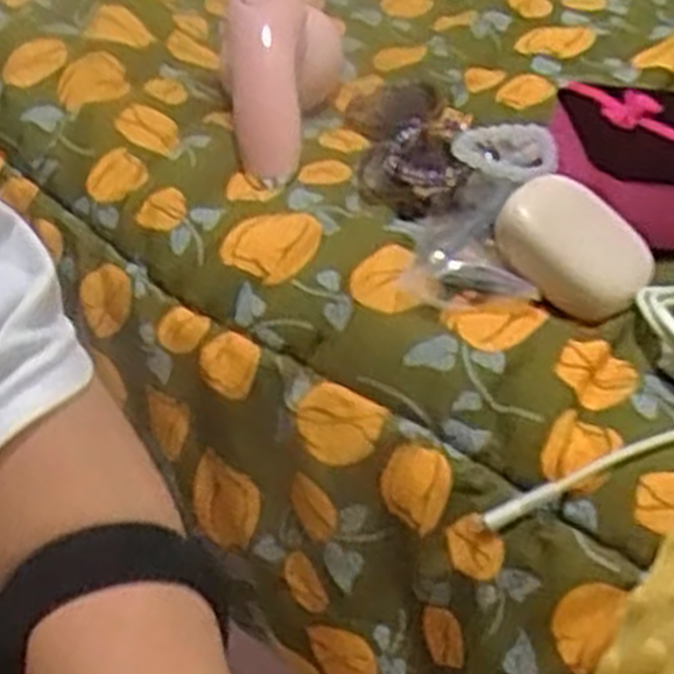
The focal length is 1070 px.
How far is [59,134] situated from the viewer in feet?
2.071

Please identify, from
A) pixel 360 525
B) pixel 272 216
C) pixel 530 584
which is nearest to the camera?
pixel 530 584

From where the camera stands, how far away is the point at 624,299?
0.510m

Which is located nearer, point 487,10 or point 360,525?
point 360,525

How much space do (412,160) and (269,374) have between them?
15.8cm

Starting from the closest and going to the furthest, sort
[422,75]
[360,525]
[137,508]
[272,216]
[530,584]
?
[137,508] < [530,584] < [360,525] < [272,216] < [422,75]

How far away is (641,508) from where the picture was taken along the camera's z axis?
0.438 m

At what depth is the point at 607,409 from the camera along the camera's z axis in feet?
1.535

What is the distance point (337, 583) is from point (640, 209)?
24.7cm

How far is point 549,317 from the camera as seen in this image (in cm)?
50.8

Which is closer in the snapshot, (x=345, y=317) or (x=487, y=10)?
(x=345, y=317)

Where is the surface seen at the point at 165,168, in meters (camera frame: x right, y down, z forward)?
(-0.097, -0.096, 0.612)

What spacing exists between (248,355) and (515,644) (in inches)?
7.35

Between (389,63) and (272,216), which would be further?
(389,63)

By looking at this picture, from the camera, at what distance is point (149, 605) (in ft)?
0.923

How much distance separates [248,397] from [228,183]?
0.144m

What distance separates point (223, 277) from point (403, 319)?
0.100 metres

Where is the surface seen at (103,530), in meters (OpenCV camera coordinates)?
(-0.066, 0.055, 0.299)

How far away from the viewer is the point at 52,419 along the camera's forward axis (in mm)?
313

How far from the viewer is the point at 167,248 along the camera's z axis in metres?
0.567

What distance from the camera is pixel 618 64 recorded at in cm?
70.2

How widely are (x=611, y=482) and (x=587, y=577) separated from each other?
0.041 metres

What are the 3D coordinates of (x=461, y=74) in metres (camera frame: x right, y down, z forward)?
(0.080, -0.168, 0.703)
